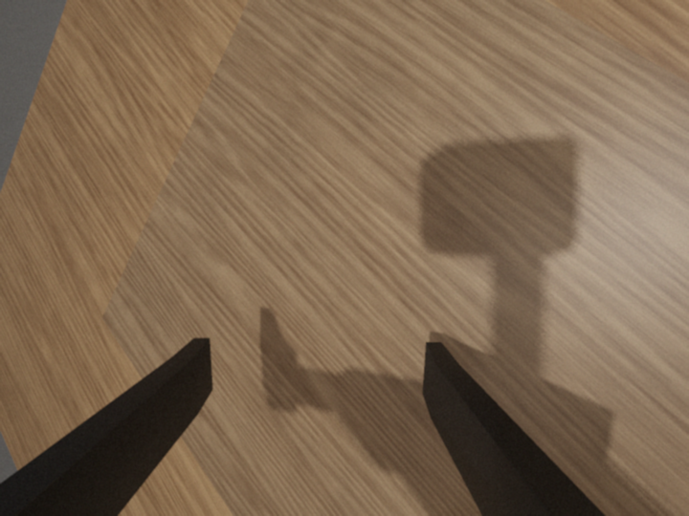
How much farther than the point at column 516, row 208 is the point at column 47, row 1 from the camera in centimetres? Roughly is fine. 140 centimetres.
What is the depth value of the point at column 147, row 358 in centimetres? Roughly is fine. 28 centimetres.
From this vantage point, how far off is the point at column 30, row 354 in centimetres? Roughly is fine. 38 centimetres.
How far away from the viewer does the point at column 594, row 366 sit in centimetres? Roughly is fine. 15 centimetres.
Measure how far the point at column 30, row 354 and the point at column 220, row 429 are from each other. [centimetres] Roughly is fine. 25 centimetres.
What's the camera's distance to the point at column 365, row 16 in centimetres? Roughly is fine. 18 centimetres.
